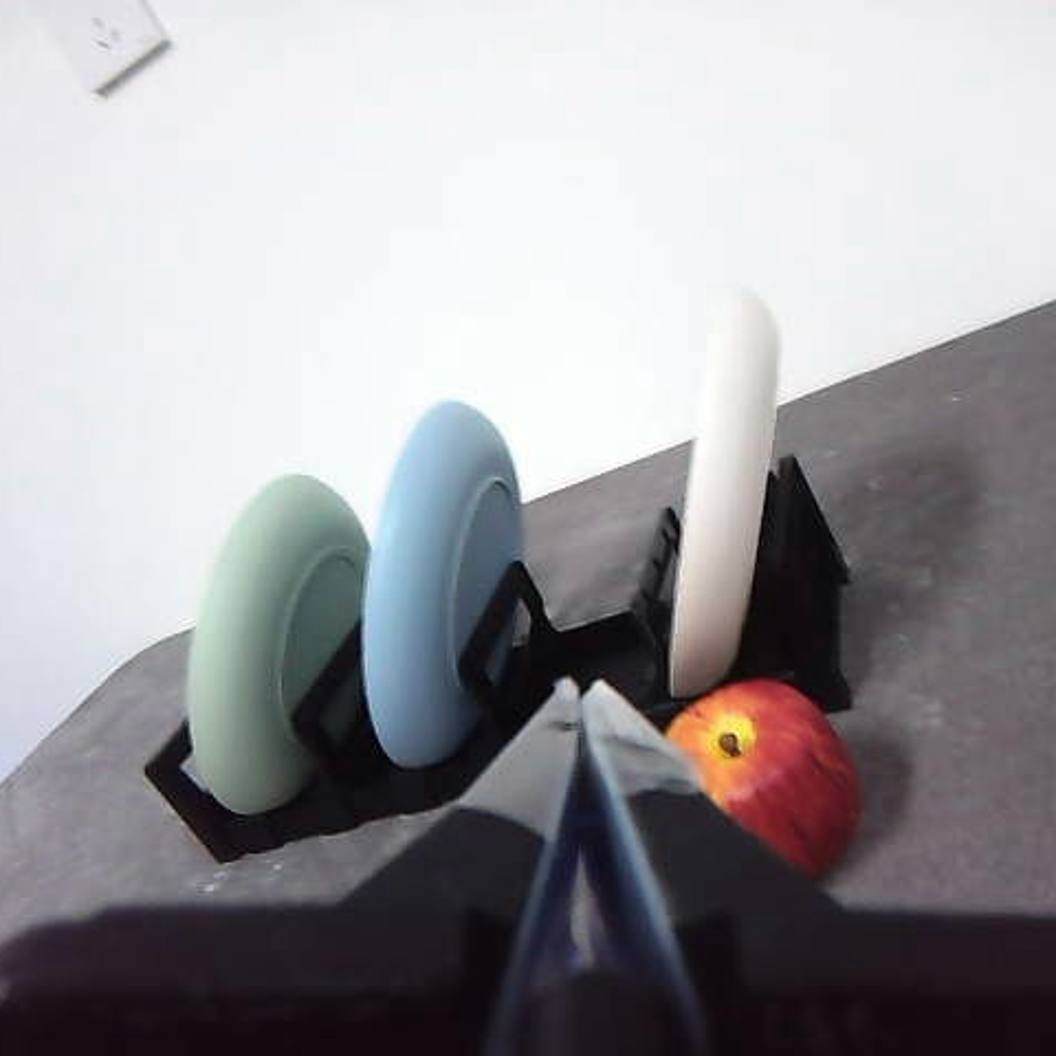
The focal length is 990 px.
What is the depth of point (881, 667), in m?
0.464
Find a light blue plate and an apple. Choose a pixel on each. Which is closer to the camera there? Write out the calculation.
Light blue plate: pixel (449, 518), depth ≈ 46.3 cm
Apple: pixel (773, 764), depth ≈ 35.3 cm
Comparison: 35.3 < 46.3
Closer: apple
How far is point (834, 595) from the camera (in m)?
0.523
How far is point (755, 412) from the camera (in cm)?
39.9
